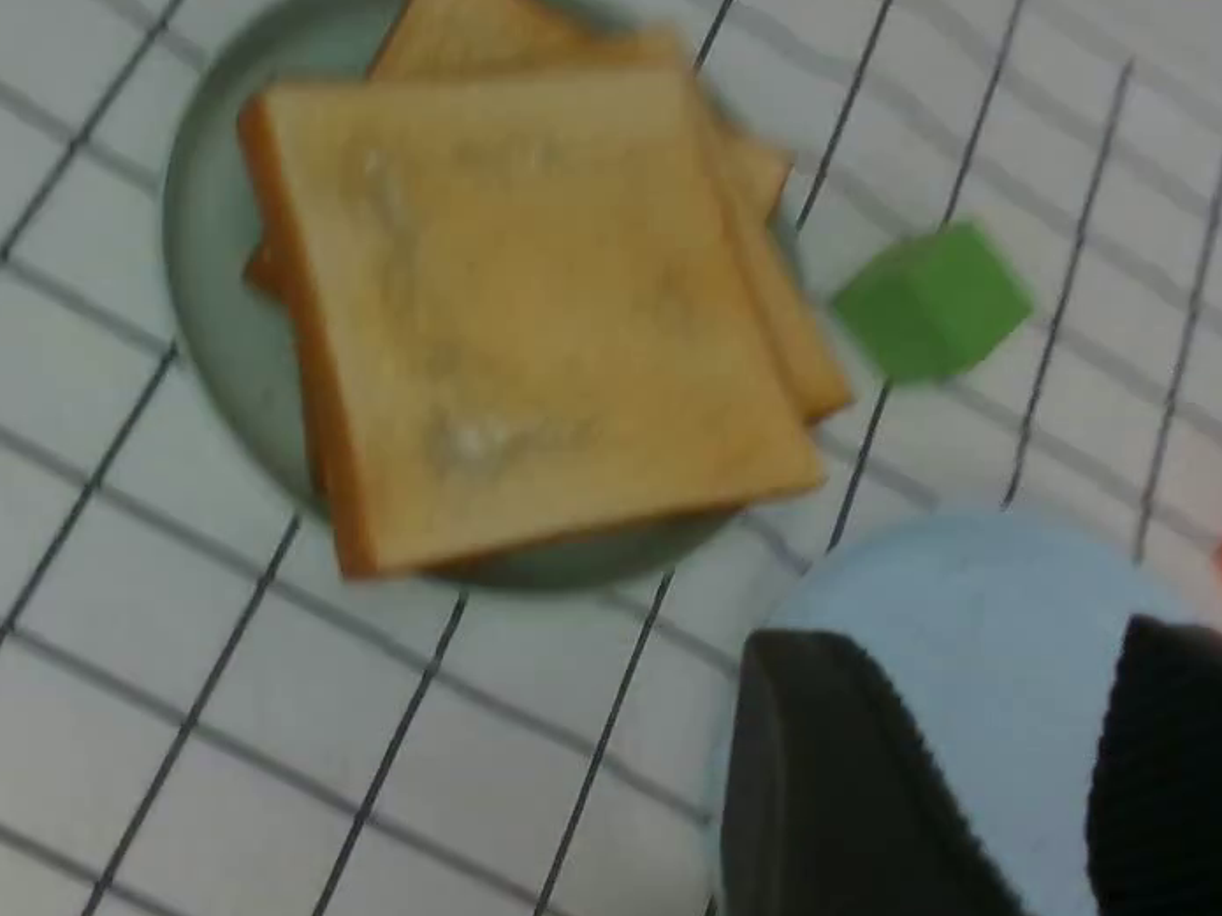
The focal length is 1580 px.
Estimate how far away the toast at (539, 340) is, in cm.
38.3
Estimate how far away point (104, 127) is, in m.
0.41
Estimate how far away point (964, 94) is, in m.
0.54
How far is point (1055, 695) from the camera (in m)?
0.47
